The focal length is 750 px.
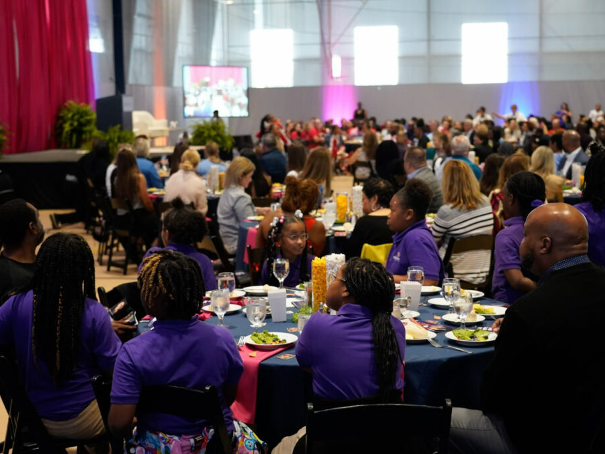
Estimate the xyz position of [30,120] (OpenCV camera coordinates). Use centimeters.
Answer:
(-586, -229, 1619)

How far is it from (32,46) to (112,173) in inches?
324

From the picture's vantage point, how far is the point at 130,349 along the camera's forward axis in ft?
8.57

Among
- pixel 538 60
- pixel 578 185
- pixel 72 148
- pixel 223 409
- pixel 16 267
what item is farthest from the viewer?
pixel 538 60

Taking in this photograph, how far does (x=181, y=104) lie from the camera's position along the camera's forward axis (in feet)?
78.1

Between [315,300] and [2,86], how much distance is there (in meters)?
13.2

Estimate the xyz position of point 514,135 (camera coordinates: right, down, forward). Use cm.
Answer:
(525, -227, 1873)

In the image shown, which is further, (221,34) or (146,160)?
(221,34)

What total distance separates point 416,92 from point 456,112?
1.53 metres

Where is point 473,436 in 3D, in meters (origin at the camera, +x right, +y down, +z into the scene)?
(0.65, 0.79, 2.86)

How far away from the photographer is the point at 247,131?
27.6 m

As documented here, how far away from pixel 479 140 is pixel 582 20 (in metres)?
14.4

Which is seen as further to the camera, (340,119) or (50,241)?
(340,119)

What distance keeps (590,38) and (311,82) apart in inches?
371

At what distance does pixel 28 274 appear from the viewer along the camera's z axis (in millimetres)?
3618

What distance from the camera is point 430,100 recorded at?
85.2 feet

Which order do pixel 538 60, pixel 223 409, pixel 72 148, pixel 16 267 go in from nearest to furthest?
pixel 223 409 → pixel 16 267 → pixel 72 148 → pixel 538 60

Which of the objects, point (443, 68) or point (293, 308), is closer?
point (293, 308)

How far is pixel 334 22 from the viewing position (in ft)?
85.9

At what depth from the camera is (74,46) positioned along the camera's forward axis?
58.6 feet

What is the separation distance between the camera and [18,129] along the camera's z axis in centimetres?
1585

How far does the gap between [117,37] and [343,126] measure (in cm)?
719

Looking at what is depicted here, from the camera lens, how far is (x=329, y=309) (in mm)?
3701
